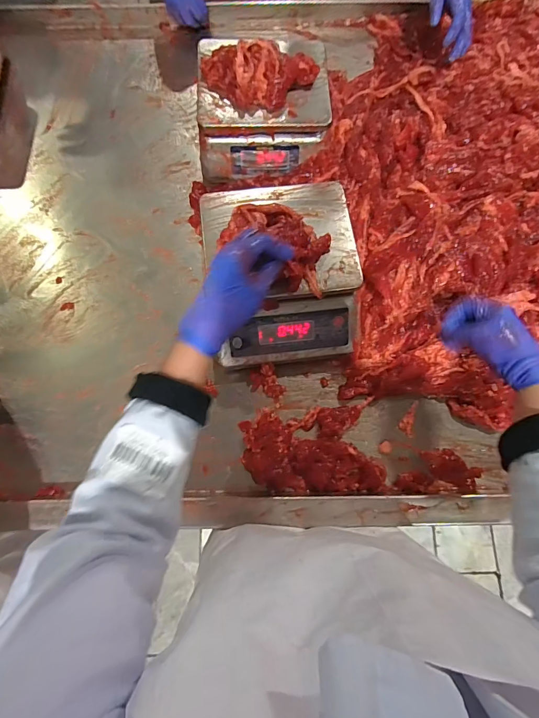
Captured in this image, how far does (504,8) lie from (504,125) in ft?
1.163

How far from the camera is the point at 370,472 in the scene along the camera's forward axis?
541 millimetres

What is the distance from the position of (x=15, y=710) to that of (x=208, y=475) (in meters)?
0.379

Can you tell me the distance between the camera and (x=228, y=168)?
0.662 meters

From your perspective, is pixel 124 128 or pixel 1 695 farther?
pixel 124 128

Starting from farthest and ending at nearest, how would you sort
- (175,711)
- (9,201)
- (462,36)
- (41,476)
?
(9,201)
(462,36)
(41,476)
(175,711)

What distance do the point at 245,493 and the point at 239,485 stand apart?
1.5 cm

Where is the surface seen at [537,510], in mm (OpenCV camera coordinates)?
(269, 152, 372)

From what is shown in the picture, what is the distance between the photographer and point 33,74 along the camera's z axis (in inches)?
30.32

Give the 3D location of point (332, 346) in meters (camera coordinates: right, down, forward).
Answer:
(0.097, -0.020, 0.576)

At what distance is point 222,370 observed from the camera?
599mm

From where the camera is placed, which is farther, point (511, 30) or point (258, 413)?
point (511, 30)

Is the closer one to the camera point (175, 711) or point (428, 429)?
point (175, 711)

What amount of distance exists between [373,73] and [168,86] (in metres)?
0.420

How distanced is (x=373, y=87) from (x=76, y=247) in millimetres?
660

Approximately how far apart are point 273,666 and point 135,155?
0.812m

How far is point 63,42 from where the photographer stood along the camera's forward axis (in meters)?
0.784

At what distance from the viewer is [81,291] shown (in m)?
0.645

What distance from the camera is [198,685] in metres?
0.177

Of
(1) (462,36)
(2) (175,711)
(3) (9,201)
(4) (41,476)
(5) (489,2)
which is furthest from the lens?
(5) (489,2)

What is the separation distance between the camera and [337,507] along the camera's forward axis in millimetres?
505

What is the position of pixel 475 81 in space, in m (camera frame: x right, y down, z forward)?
(0.387, -0.522, 0.695)

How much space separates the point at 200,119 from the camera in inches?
23.86
